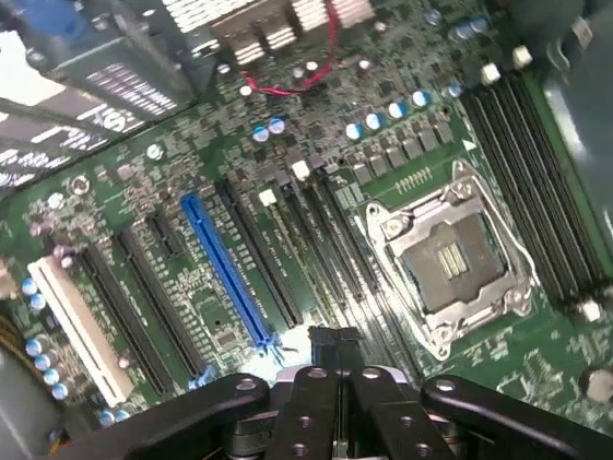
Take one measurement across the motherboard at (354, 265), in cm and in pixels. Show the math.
Physical size ~ 32.2 cm
Endpoints: (50, 389), (575, 175)
Apparent size = sqrt((575 - 50)**2 + (389 - 175)**2) = 567 px
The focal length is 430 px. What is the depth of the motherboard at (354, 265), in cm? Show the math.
Distance = focal length * physical size / apparent size = 430 * 32.2 / 567 = 24.4 cm
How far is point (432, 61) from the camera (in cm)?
24.2
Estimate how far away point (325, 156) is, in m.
0.241
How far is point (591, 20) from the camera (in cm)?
19.7
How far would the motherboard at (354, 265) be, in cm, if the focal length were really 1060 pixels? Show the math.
Distance = focal length * physical size / apparent size = 1060 * 32.2 / 567 = 60.2 cm
